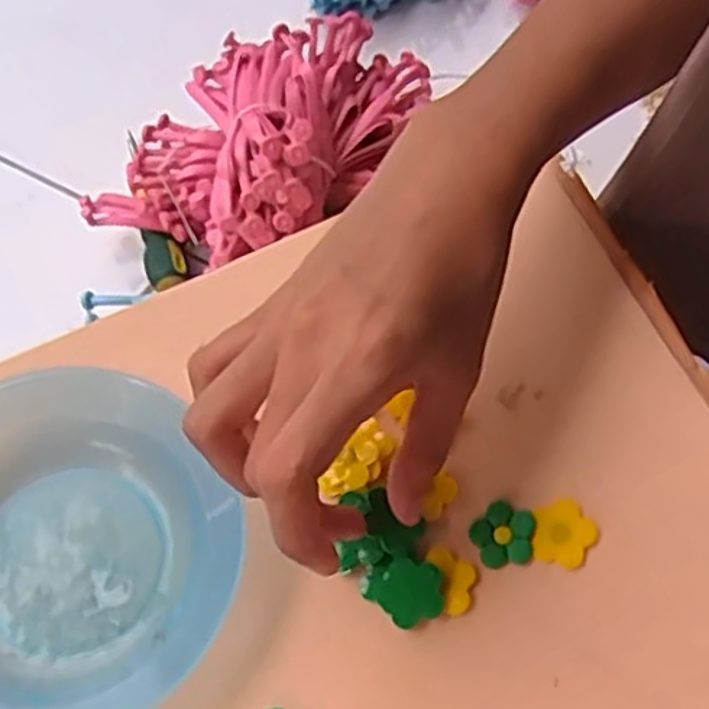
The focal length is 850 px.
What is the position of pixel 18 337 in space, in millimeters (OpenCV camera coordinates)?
(-282, -12, 744)

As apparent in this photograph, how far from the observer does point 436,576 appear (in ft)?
0.948

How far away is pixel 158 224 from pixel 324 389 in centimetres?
43.0

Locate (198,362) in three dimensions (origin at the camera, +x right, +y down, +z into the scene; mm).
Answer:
(-50, 3, 279)

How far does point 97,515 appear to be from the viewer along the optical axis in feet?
1.022

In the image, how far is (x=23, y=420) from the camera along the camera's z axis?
317 mm

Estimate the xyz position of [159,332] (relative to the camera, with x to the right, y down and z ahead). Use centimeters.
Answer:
(-7.7, -0.8, 34.9)

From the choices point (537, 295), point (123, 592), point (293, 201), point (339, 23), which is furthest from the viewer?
point (339, 23)

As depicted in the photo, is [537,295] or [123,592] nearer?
[123,592]

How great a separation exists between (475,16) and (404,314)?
593 mm

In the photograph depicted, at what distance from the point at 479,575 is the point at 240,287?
15.1 cm

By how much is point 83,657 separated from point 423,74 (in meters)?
0.492

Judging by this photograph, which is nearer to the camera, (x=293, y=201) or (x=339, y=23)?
(x=293, y=201)

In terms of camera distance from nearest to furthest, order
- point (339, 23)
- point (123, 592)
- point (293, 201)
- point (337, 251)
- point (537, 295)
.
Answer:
point (337, 251) → point (123, 592) → point (537, 295) → point (293, 201) → point (339, 23)

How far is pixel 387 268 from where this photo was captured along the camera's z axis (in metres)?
0.249

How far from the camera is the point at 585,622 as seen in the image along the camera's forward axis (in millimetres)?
282

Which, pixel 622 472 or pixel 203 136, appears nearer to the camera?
pixel 622 472

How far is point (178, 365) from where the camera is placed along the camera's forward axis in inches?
13.81

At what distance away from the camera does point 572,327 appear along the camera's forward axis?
1.073 ft

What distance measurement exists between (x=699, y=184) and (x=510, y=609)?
7.32 inches

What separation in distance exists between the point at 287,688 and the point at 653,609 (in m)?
0.129

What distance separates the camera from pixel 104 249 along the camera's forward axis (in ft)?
2.319

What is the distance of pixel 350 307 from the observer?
24.2 cm
